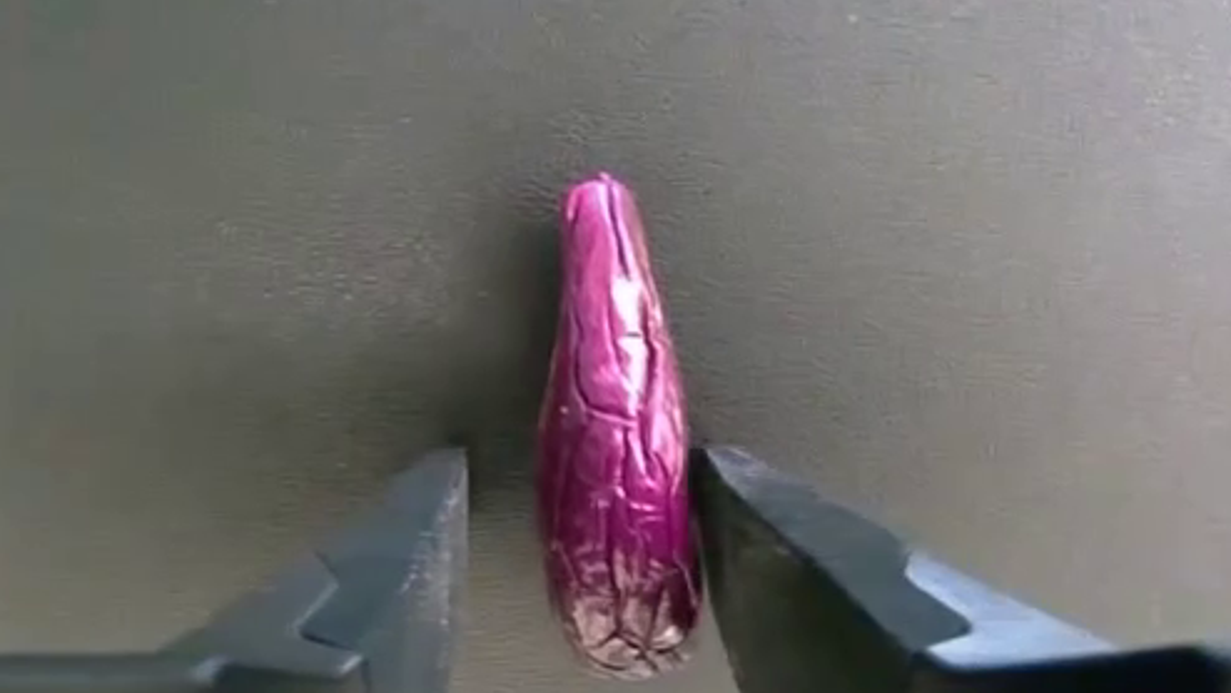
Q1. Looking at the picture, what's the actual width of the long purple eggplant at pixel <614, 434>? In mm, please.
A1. Just about 16 millimeters.

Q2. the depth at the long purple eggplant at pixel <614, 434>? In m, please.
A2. It's 0.089 meters away.

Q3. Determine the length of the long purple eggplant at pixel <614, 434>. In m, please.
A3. close to 0.057 meters

